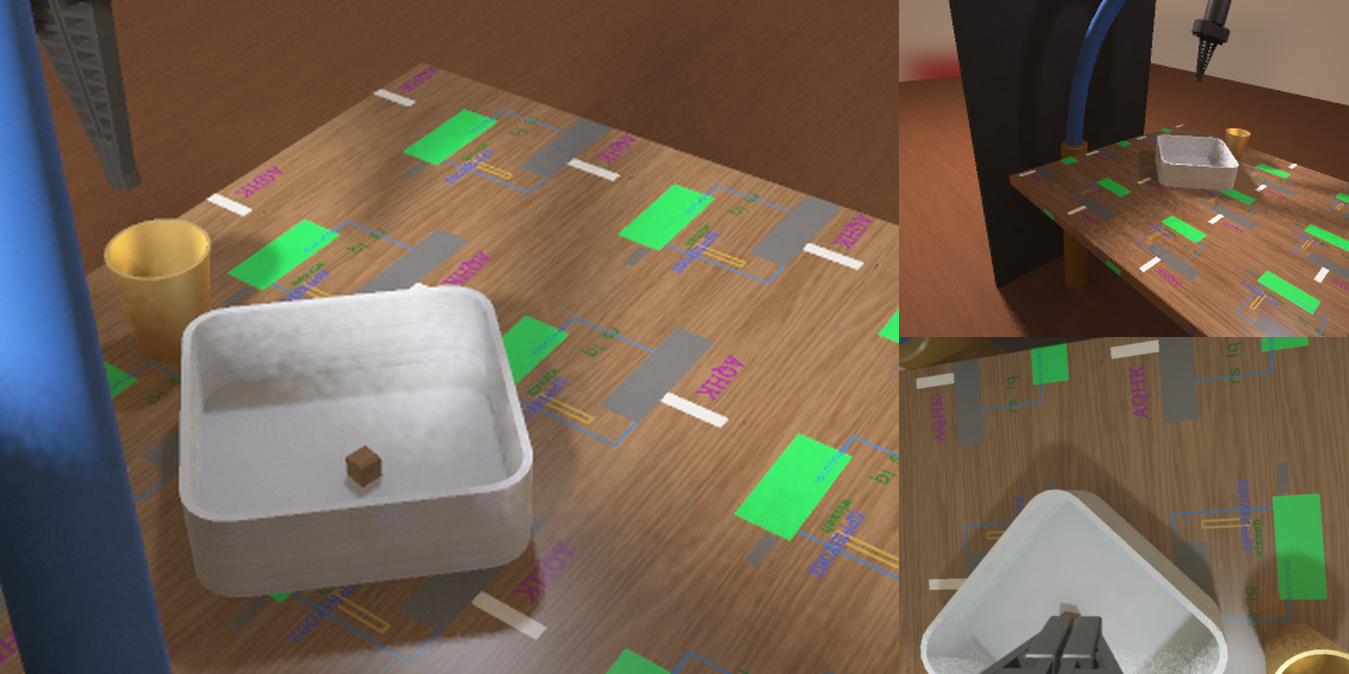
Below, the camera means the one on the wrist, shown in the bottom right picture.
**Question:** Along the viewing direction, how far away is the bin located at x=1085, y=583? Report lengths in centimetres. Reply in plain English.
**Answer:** The bin located at x=1085, y=583 sits 38.2cm from the camera.

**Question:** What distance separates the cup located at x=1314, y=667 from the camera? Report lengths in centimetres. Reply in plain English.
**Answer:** The cup located at x=1314, y=667 has a depth from the camera of 33.6cm.

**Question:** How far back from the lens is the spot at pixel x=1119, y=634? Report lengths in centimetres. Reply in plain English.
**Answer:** The estimated depth of the spot at pixel x=1119, y=634 from the camera is 37.5cm.

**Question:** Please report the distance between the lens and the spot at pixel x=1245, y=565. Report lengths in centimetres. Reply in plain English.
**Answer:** The z-distance from the camera to the spot at pixel x=1245, y=565 is 35.0cm.

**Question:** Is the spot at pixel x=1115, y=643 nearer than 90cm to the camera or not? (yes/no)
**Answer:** Yes.

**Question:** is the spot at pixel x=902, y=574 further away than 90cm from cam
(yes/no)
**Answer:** No.

